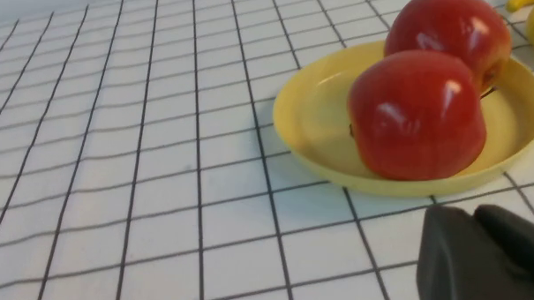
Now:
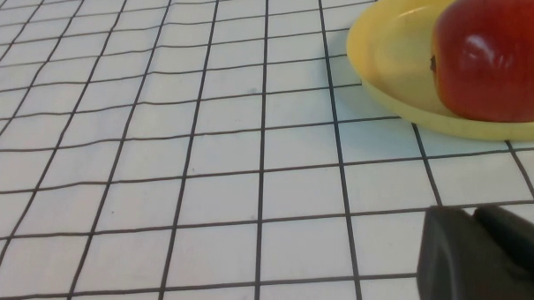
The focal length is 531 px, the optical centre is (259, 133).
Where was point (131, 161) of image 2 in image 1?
[67, 253]
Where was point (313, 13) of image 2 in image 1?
[241, 85]
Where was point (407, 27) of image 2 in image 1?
[329, 93]
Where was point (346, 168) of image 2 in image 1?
[284, 237]
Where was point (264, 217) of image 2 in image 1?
[205, 298]
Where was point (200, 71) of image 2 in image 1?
[134, 153]
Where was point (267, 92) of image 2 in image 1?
[202, 167]
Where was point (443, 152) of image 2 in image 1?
[374, 212]
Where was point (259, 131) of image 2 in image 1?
[196, 208]
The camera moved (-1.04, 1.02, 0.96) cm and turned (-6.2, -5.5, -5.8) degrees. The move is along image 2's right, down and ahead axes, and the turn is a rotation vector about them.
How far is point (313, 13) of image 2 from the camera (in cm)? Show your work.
In image 1: (241, 85)
Lens distortion: small
Without the rotation = (241, 85) rotated by (6.2, 5.5, 5.8) degrees = (300, 27)
Parallax in y = 27 - 13 = 14 px
Pixels from centre = 27 - 133 = -106 px
Depth = (focal length * move down - pixels from centre * move ahead) / parallax = (531 * 1.02 - (-106) * 0.96) / 14 = (541.62 - (-101.76)) / 14 = 643.38 / 14 = 46.0 cm
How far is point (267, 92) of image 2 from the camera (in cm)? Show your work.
In image 1: (202, 167)
Lens distortion: small
Without the rotation = (202, 167) rotated by (6.2, 5.5, 5.8) degrees = (253, 106)
Parallax in x = 253 - 267 = -14 px
Pixels from centre = 253 - 259 = -6 px
Depth = (focal length * move right - pixels from centre * move ahead) / parallax = (531 * (-1.04) - (-6) * 0.96) / (-14) = (-552.24 - (-5.76)) / (-14) = -546.48 / (-14) = 39.0 cm
